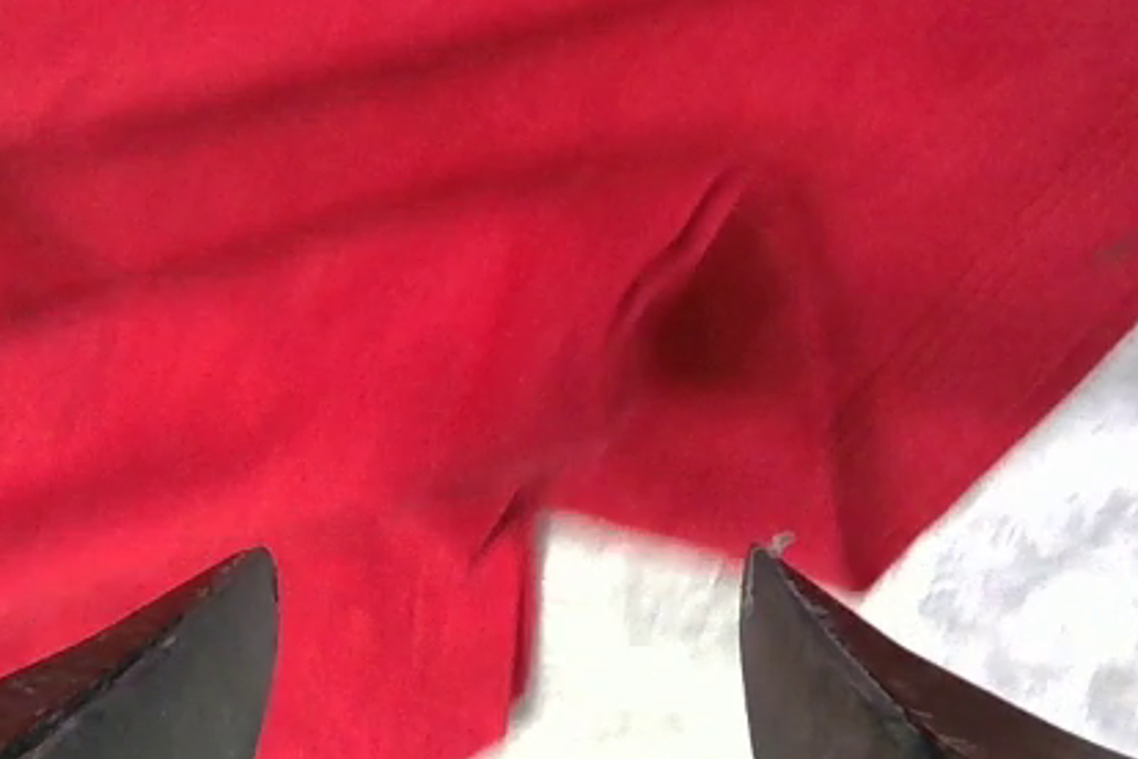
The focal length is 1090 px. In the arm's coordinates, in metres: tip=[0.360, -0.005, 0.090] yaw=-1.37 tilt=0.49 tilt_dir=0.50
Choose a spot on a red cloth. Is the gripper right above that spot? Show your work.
Red cloth: pixel (169, 180)
Going straight down, the gripper lands at: (576, 384)
Offset right in the image: about -0.082 m
Offset up in the image: about 0.039 m
Image right, in the arm's axes = (cos(yaw), sin(yaw)) = (cos(-1.37), sin(-1.37)) = (0.199, -0.980)
Image up, in the arm's axes = (-sin(yaw), cos(yaw)) = (0.980, 0.199)
Move = offset right * image right + offset up * image up = -0.082 * (0.199, -0.980) + 0.039 * (0.980, 0.199) = (0.022, 0.088) m
New position = tip + move = (0.360, -0.005) + (0.022, 0.088) = (0.382, 0.083) m
Length of the move = sqrt(0.022^2 + 0.088^2) = 0.091 m
Lined up (within 0.02 m)? 0.091 >= 0.02, so no
